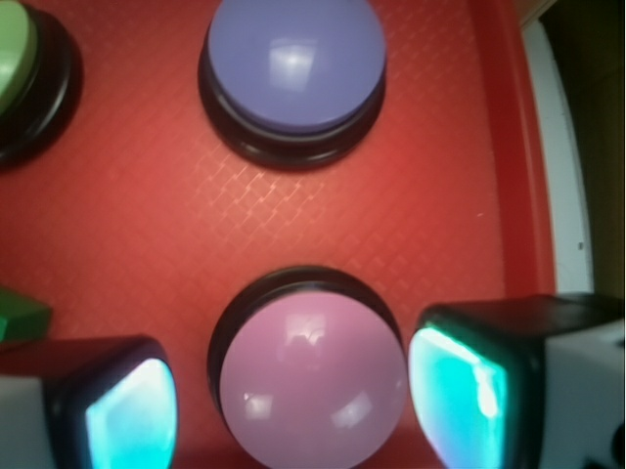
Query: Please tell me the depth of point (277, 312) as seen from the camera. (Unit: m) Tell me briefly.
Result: Close to 0.113 meters.
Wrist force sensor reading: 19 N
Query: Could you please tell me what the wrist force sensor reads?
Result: It reads 19 N.
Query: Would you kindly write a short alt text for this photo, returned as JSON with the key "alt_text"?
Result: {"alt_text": "A robot gripper with glowing fingertips around a round, domed object on a textured surface, with other domed objects nearby."}
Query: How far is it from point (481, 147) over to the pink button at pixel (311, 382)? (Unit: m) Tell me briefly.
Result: About 0.138 meters.
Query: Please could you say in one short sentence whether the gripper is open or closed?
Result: The gripper is open.
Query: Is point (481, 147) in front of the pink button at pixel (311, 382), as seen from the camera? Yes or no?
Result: no
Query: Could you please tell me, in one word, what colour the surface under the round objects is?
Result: Red
